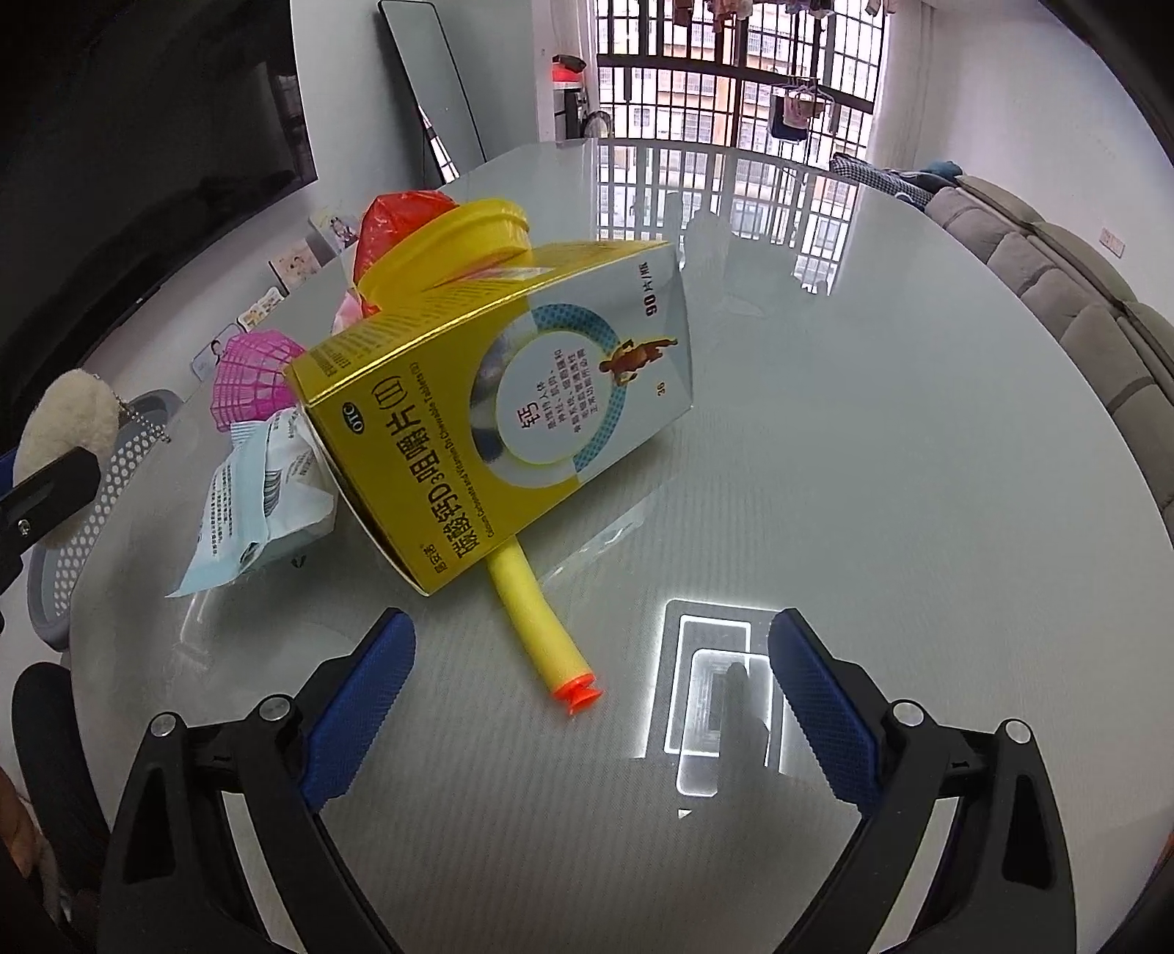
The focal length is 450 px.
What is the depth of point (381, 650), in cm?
9.2
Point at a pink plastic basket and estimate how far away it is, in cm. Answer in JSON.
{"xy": [254, 379], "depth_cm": 16.6}
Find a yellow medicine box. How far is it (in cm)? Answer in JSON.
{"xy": [507, 412], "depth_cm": 11.4}
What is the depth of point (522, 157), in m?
0.61
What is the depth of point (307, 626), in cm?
13.2
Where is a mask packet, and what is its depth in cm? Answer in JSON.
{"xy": [257, 507], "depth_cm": 11.8}
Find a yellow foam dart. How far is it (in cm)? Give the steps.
Pixel: (544, 632)
Edges: (519, 641), (559, 618)
Size in the image = √((559 − 519)² + (641 − 618)²) = 46 px
Physical size ≈ 1.3 cm
Depth = focal length × physical size ÷ size in the image = 450 × 1.3 ÷ 46 = 12.7 cm
